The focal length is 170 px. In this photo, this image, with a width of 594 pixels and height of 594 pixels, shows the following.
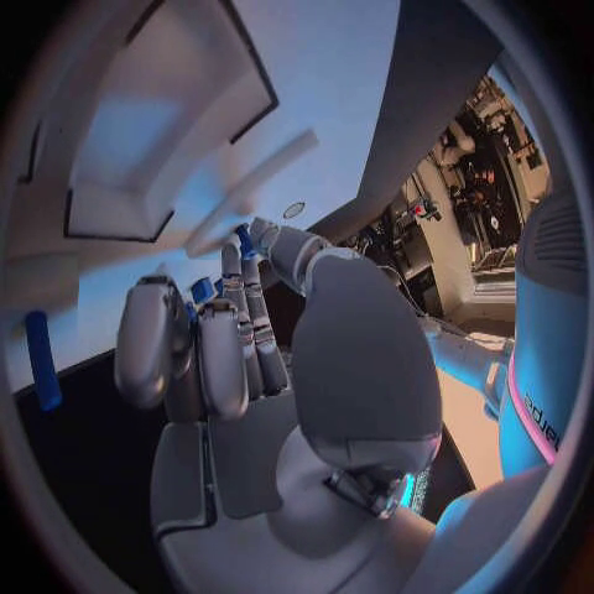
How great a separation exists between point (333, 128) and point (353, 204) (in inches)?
7.50

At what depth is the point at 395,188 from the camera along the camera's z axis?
0.280 meters

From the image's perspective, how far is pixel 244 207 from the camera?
3.99 inches

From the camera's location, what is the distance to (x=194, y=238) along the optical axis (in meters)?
0.104

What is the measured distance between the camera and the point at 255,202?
10.3 cm

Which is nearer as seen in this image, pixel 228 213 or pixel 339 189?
pixel 228 213

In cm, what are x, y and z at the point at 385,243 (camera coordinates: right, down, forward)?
(36.5, -16.7, 58.7)

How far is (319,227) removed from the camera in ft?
0.884

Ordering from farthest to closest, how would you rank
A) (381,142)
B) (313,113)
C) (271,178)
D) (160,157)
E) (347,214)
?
(347,214), (381,142), (271,178), (313,113), (160,157)

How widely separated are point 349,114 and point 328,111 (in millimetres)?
17

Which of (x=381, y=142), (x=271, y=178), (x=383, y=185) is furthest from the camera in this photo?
(x=383, y=185)

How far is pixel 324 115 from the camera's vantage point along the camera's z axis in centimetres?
6.8

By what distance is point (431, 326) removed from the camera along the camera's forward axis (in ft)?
1.239

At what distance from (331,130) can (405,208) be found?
5.078ft

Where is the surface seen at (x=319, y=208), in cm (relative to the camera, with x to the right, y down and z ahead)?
(3.2, -8.4, 18.9)

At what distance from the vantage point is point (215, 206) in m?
0.091

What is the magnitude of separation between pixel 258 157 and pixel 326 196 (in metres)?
0.107

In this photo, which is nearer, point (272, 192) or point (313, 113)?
point (313, 113)

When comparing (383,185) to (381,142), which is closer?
(381,142)

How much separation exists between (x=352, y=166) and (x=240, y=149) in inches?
4.40

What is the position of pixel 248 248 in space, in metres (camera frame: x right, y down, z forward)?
(-0.034, -0.029, 0.122)

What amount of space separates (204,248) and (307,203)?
0.101 metres

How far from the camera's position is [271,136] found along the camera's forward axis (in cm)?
6.7
